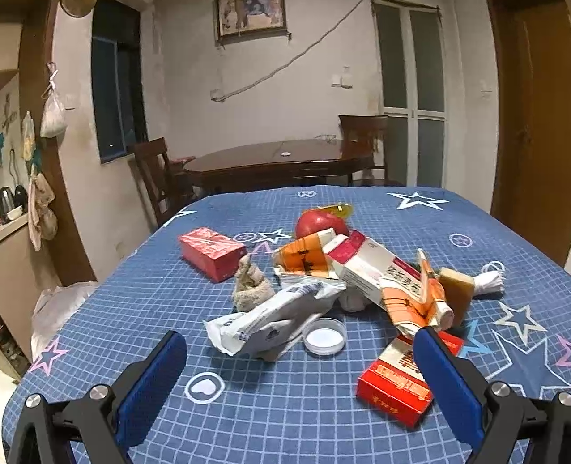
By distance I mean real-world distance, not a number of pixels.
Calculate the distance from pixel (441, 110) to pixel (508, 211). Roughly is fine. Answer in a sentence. I'd say 4 ft.
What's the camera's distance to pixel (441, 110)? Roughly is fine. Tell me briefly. 7 ft, roughly.
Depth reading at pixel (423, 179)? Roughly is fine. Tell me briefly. 8 ft or so.
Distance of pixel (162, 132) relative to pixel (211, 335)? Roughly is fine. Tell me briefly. Best guess: 8 ft.
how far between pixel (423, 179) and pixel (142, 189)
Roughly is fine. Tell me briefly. Approximately 8 ft.
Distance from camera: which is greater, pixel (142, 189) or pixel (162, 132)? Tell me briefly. Probably pixel (162, 132).
